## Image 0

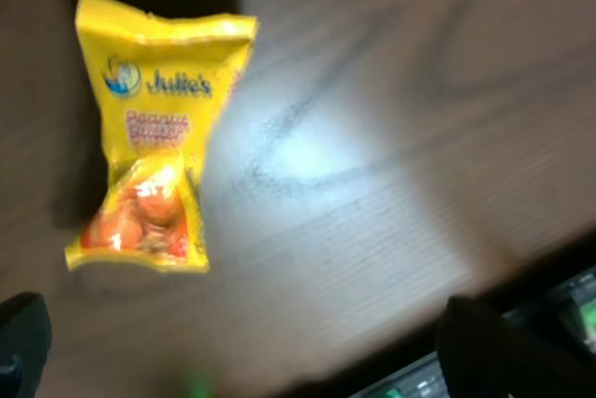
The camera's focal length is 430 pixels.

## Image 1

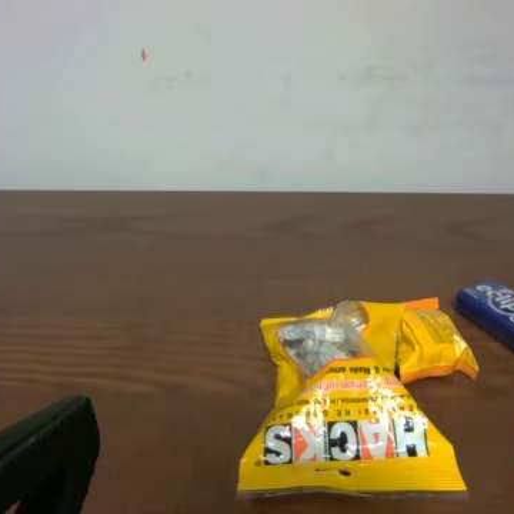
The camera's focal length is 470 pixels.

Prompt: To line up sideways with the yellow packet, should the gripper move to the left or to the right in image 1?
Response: Right.

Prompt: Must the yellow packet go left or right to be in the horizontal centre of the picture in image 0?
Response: Right.

